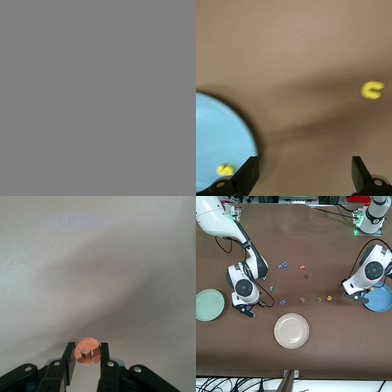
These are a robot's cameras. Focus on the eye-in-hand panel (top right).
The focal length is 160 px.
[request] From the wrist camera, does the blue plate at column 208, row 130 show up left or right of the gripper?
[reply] Left.
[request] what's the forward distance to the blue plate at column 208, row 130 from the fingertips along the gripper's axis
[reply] About 0.088 m.
